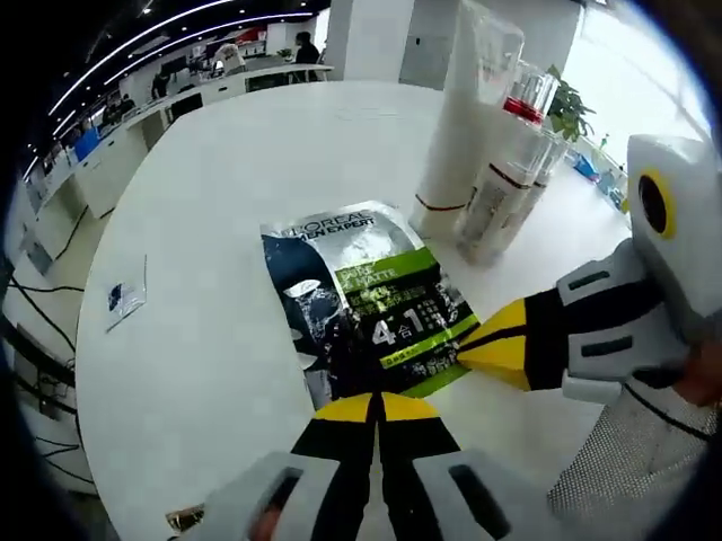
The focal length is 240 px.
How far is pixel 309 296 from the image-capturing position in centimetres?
14.7

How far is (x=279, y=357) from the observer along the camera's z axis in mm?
127

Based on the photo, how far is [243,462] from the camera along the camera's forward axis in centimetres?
8.8

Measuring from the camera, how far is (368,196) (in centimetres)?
22.0

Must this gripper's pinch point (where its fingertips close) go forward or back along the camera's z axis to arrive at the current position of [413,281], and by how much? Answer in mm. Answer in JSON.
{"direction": "forward", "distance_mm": 38}

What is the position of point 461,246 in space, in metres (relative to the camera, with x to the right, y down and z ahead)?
(0.073, -0.031, 0.181)

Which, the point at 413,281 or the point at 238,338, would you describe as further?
the point at 413,281

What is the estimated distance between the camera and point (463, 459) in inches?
1.98

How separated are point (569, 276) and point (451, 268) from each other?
0.093 meters

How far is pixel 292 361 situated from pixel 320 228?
0.346 ft

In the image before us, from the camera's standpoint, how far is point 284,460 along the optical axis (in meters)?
0.050

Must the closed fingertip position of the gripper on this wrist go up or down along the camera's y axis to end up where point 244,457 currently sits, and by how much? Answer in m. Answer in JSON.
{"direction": "down", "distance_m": 0.043}

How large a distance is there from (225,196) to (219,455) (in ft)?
0.766

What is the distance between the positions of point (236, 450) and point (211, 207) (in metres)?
0.217

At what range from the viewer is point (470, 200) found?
0.157m

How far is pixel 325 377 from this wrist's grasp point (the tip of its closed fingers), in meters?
0.023

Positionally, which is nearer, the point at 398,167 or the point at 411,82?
the point at 398,167

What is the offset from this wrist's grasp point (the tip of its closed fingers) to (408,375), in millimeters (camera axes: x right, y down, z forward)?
(24, 2, 5)

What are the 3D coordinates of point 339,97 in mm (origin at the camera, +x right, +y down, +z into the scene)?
(-88, -502, 487)

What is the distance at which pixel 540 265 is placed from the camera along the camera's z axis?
201mm

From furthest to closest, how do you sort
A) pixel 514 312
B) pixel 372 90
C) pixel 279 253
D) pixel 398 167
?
pixel 372 90 > pixel 398 167 > pixel 279 253 > pixel 514 312

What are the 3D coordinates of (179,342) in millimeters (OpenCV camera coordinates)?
(-130, 39, 119)

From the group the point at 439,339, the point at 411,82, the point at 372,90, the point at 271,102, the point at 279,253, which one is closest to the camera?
the point at 439,339

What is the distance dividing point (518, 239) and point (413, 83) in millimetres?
3293

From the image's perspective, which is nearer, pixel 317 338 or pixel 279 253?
pixel 317 338

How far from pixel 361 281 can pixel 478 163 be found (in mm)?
114

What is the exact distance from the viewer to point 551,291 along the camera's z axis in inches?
4.21
